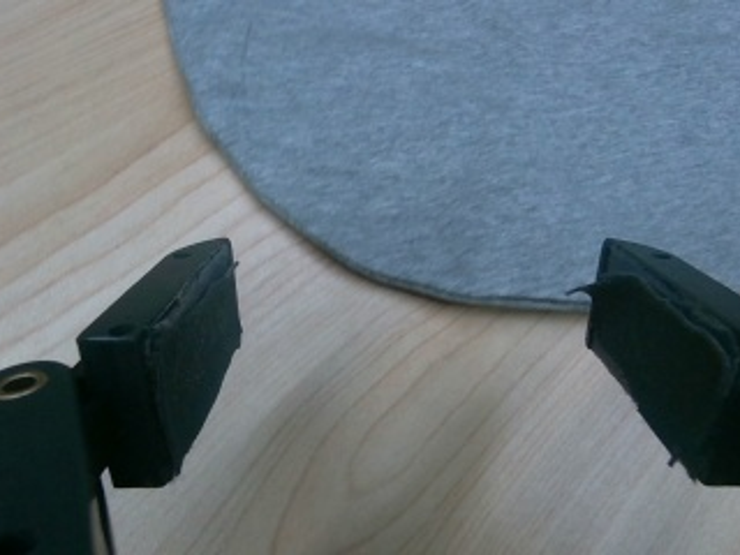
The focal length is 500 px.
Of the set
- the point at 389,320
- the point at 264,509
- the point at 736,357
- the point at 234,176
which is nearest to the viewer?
the point at 736,357

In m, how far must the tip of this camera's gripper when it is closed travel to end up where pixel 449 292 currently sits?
0.02

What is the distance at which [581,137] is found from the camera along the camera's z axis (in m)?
0.17

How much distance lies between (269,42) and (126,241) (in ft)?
0.28

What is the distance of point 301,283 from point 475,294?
4.7 cm

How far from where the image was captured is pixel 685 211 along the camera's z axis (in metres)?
0.16

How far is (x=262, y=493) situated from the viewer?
0.368ft

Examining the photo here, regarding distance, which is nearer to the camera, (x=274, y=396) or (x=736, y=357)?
(x=736, y=357)

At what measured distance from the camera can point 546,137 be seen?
0.16 meters

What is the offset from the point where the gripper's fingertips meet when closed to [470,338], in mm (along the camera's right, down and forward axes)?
(15, 14, 22)

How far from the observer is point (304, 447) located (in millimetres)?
117

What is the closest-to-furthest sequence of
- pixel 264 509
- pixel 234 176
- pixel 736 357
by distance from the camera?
1. pixel 736 357
2. pixel 264 509
3. pixel 234 176

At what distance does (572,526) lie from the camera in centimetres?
11.2

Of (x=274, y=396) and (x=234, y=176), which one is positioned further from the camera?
(x=234, y=176)

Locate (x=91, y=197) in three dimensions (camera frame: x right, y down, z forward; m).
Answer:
(-0.081, -0.023, 0.148)

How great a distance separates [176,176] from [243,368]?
0.216 ft

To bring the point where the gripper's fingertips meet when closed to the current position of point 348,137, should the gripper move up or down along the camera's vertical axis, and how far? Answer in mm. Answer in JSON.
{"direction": "up", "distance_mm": 45}

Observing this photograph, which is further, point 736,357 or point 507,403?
point 507,403

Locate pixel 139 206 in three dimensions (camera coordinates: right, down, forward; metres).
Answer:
(-0.067, -0.021, 0.147)

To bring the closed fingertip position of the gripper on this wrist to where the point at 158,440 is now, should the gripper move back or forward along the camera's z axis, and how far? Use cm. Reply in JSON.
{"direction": "back", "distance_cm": 3.9}

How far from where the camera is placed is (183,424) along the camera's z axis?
78 millimetres

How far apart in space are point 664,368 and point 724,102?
15.4cm

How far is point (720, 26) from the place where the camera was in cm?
20.3

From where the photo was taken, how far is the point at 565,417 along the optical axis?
124 mm

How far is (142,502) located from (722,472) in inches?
4.33

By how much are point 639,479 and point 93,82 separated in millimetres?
202

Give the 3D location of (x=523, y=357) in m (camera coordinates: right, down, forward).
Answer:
(0.041, 0.021, 0.131)
